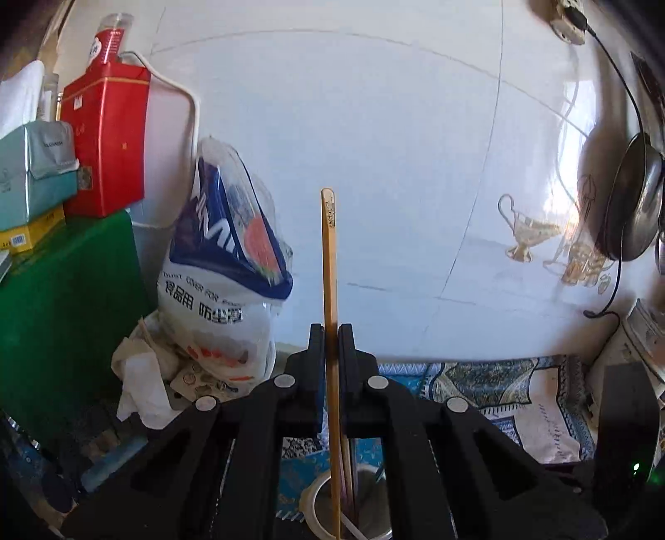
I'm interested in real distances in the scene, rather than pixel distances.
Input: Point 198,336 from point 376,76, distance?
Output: roughly 0.315 metres
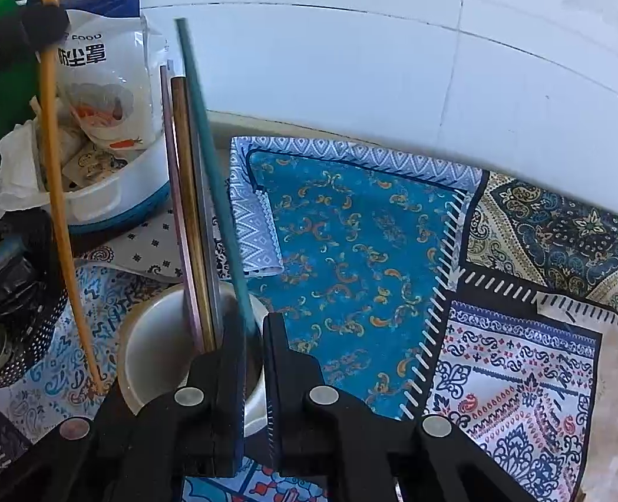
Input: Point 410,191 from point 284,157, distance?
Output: roughly 0.127 metres
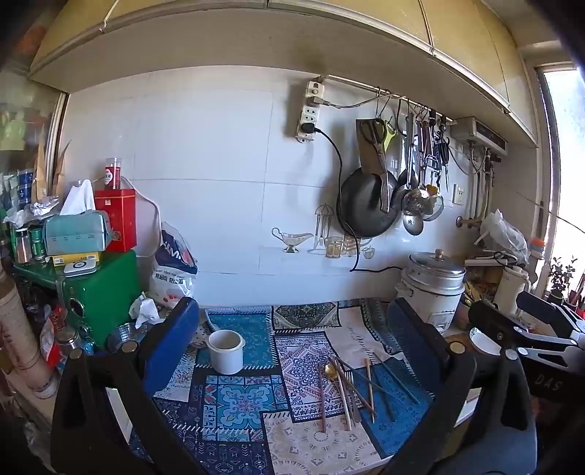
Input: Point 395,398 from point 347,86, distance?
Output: roughly 0.925 metres
